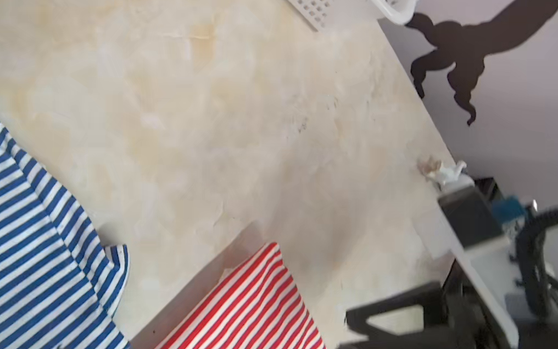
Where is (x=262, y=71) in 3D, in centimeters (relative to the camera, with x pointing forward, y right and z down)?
(43.6, -2.3, -11.3)

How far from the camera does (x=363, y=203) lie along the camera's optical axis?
50.3 cm

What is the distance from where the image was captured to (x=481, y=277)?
10.93 inches

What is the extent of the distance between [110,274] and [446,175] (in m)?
0.497

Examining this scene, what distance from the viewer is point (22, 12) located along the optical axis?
0.873ft

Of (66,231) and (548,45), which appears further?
(548,45)

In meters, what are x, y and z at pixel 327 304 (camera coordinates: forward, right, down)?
(0.425, 0.047, 0.131)

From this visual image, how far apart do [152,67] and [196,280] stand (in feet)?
0.632

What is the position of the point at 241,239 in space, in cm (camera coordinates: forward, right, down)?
(36.7, -3.9, 6.0)

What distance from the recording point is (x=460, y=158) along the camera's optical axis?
2.472 feet

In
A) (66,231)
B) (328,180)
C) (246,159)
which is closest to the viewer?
(66,231)

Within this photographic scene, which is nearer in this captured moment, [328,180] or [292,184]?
[292,184]

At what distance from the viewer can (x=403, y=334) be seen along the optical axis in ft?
0.945

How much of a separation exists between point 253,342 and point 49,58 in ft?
0.941

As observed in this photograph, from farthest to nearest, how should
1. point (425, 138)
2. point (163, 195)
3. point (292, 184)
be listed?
point (425, 138) > point (292, 184) > point (163, 195)

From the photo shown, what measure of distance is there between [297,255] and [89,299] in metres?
0.224

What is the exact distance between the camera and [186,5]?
382 mm

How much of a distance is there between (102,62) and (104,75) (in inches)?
0.47

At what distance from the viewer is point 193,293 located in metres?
0.321

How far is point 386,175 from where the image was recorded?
54.9cm

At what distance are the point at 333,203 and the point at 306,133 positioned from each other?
0.083 meters

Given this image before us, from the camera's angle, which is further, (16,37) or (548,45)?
(548,45)

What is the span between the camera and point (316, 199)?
44.8 centimetres
